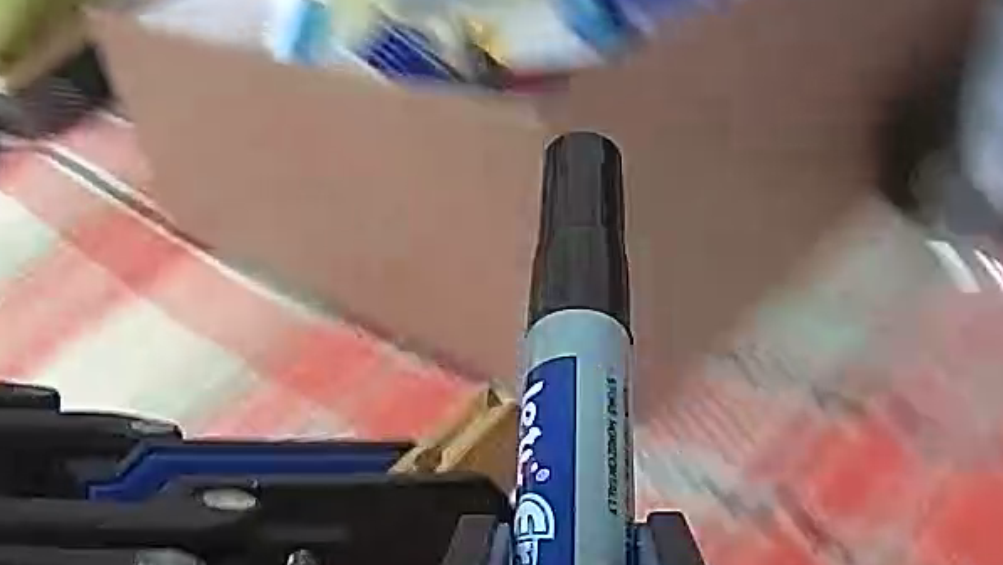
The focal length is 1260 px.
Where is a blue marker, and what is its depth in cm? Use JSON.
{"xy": [577, 500], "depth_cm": 12.6}
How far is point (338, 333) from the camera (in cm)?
48.5
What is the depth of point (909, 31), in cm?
45.5
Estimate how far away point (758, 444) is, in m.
0.380
